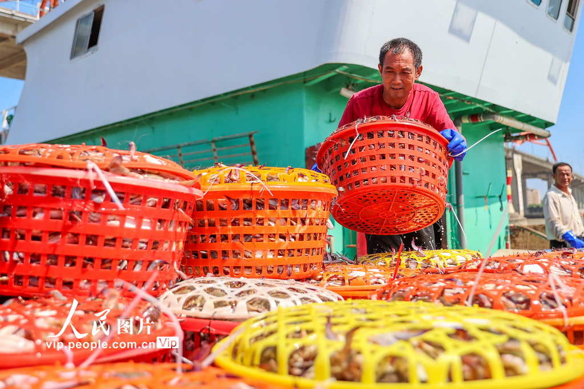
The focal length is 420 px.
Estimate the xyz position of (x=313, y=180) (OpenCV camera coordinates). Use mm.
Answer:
(82, -54, 1616)

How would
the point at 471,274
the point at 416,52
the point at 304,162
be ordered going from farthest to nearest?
the point at 304,162
the point at 416,52
the point at 471,274

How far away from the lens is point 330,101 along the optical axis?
565 centimetres

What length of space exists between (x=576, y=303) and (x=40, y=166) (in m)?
1.31

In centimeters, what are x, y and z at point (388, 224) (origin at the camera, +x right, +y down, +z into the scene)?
(48, 15, 213)

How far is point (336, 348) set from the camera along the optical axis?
64cm

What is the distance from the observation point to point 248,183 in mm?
1402

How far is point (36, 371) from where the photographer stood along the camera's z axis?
691 mm

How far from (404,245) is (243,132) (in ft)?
12.4

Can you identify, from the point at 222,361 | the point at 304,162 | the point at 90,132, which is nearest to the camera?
the point at 222,361

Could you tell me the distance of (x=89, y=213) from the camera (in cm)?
103

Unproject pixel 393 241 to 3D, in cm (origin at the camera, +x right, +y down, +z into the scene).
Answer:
(63, 30, 264)

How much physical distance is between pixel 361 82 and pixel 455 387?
5.37 metres

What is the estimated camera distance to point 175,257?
1.22m

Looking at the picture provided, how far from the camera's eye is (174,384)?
0.62 metres

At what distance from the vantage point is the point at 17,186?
3.37ft

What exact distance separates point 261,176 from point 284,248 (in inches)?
10.3

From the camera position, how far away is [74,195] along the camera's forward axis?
3.33ft

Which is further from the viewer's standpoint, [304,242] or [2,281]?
[304,242]

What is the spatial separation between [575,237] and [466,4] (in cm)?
339

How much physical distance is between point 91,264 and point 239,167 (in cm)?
63

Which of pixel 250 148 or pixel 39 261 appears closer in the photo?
pixel 39 261

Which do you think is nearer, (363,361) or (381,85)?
(363,361)
